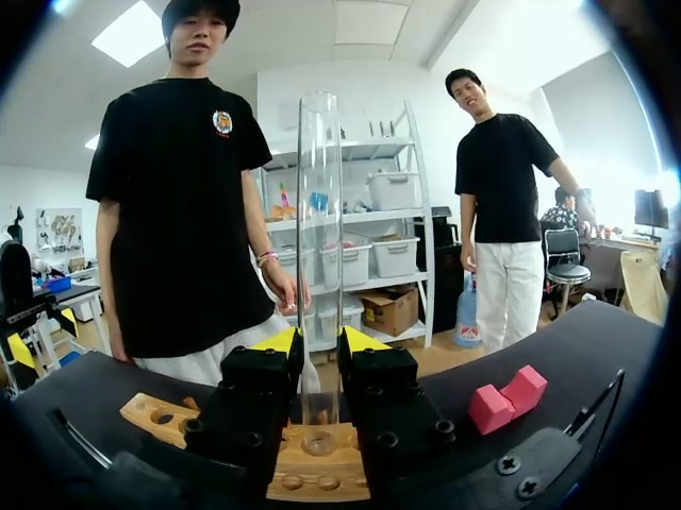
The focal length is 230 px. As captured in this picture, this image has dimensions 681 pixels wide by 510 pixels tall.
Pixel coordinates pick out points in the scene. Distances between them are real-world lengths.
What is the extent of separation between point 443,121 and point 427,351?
197.7 centimetres

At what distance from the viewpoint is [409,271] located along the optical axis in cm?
135.5

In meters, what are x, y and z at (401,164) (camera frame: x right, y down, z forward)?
(0.620, -0.700, 1.720)

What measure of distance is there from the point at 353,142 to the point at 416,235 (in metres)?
0.92

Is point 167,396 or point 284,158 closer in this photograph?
point 167,396

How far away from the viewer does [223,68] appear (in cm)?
153.4

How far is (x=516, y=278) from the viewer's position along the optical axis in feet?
2.28

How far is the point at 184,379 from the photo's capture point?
291mm

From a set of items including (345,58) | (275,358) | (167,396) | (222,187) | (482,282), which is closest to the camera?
(275,358)

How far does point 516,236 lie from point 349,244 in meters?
0.88

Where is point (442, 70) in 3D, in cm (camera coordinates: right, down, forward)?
(118.3, -183.3, 154.6)

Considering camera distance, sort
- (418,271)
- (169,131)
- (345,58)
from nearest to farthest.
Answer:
(169,131), (418,271), (345,58)

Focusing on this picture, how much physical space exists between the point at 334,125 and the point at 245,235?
1.317ft

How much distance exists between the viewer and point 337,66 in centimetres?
161.7

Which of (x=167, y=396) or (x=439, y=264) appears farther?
(x=439, y=264)

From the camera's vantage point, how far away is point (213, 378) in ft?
1.09

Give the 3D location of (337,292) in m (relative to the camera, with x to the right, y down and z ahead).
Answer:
(0.005, 0.021, 0.103)

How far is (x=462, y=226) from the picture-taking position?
973 millimetres

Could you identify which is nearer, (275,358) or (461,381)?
(275,358)

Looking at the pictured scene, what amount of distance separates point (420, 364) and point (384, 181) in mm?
1215

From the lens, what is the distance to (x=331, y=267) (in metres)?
0.10

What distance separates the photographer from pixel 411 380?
0.07 m

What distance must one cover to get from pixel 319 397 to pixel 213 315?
0.35 metres
